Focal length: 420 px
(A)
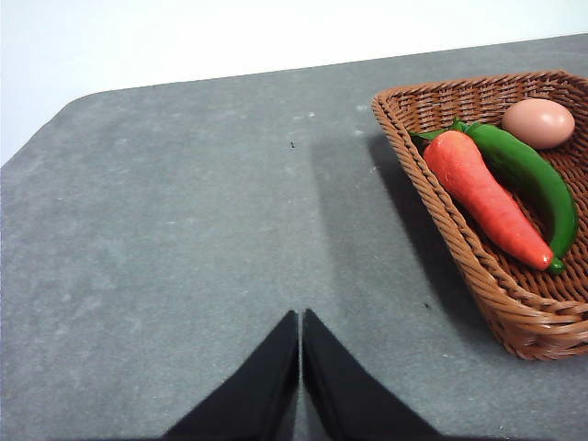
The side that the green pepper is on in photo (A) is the right.
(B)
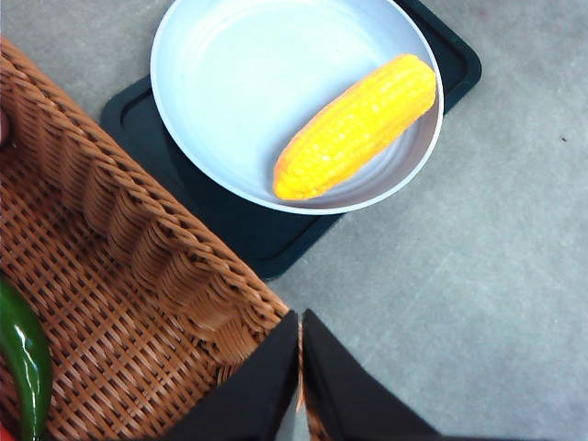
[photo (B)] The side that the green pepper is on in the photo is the left.
